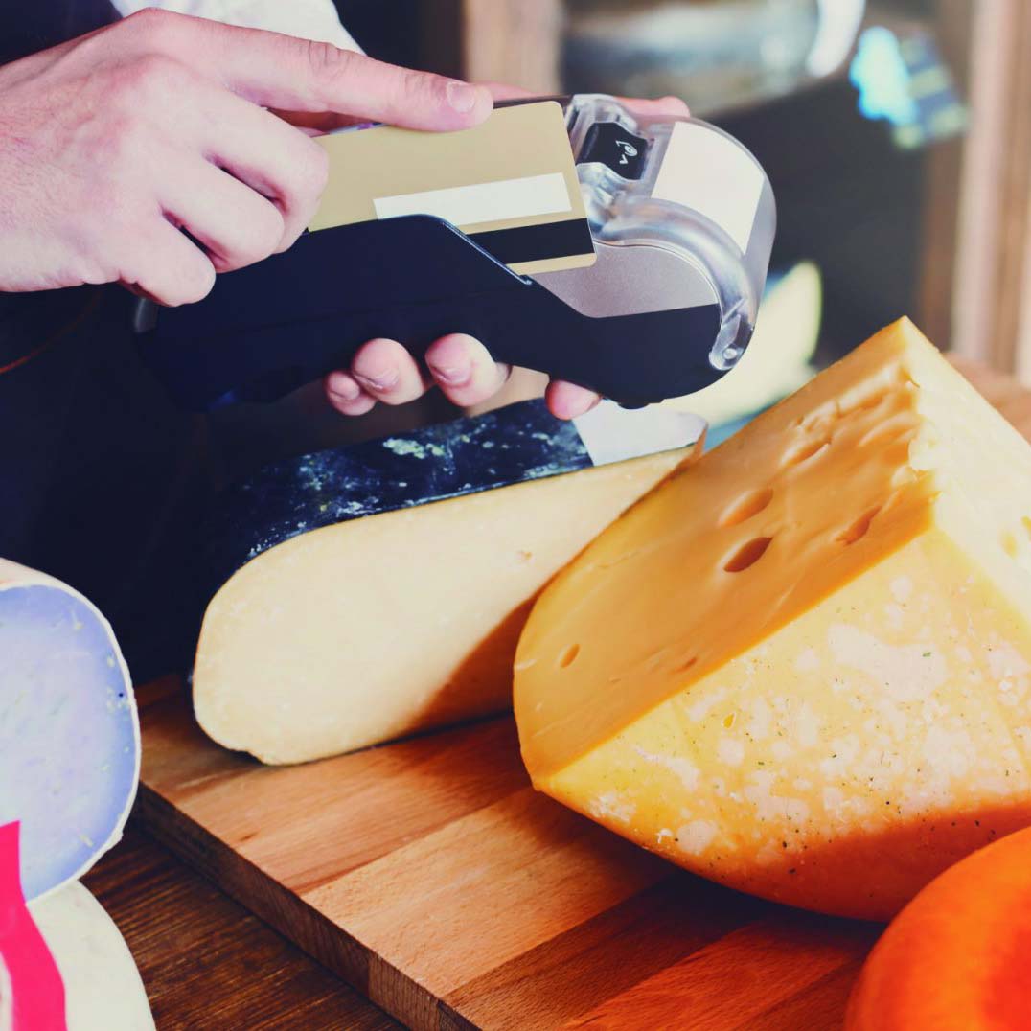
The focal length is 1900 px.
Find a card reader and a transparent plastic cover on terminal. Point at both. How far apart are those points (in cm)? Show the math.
Card reader: pixel (461, 286), depth ≈ 61.3 cm
Transparent plastic cover on terminal: pixel (679, 201), depth ≈ 59.9 cm
Gap in the image plane ≈ 7.4 cm
Depth gap = 61.3 - 59.9 = 1.4 cm
Straight-line distance = √(gap in the image plane² + depth gap²) = √(7.4² + 1.4²) = 7.5 cm
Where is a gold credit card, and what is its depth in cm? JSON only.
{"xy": [469, 185], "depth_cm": 59.2}
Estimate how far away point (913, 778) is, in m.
0.559
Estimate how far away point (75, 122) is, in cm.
54.3
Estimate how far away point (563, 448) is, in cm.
68.4
